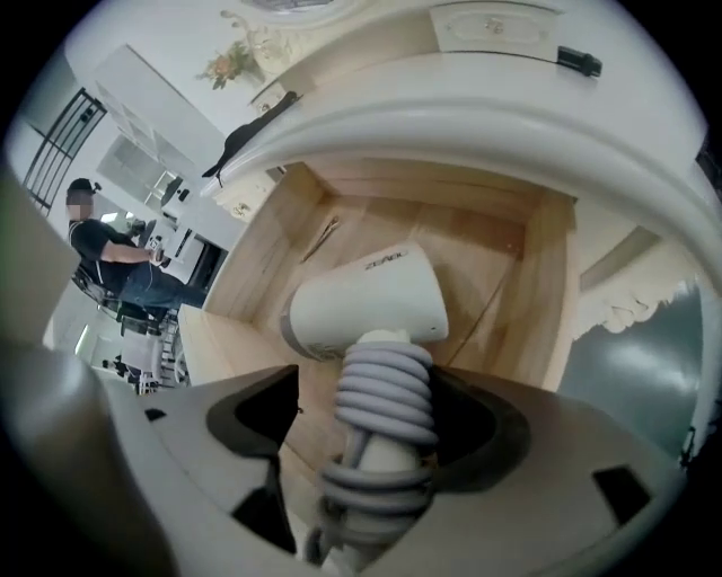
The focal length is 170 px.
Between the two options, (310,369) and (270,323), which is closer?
(310,369)

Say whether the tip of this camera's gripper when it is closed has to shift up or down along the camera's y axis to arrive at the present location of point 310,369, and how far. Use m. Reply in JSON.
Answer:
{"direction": "down", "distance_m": 0.041}

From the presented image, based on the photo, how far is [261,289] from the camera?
238 millimetres

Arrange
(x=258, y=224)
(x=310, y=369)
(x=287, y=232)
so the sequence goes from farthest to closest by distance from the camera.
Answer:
(x=287, y=232) > (x=258, y=224) > (x=310, y=369)

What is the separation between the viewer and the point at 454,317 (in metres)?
0.138

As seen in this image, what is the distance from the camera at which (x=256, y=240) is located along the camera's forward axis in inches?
8.20

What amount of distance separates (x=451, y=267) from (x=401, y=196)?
0.109 m

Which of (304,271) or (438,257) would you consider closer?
(438,257)

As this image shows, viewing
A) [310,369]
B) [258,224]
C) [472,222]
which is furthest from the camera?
[258,224]

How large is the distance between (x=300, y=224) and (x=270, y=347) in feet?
0.615

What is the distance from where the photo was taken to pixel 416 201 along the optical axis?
18.6 cm

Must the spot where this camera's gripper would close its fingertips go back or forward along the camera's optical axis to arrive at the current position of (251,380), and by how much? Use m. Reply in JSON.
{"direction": "back", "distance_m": 0.049}

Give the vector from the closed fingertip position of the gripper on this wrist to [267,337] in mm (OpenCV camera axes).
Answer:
(-124, 20, 112)

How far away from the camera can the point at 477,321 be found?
0.421ft

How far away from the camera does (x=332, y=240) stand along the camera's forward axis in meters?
0.220

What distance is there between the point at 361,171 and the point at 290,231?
134mm

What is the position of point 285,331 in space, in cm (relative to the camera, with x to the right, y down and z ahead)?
(-4.6, 2.8, 9.8)

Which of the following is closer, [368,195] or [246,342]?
[246,342]

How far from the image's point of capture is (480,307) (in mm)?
130

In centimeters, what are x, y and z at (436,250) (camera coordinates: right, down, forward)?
(7.6, -3.6, 16.1)

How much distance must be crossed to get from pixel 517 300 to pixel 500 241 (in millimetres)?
59

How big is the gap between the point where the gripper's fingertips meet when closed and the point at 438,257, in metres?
0.128

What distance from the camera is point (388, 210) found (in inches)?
7.81

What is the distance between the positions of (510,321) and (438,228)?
11.4cm

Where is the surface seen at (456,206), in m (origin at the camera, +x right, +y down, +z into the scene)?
(0.105, -0.087, 0.162)

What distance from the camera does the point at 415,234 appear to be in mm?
175

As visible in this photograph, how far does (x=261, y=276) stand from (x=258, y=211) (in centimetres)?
9.3
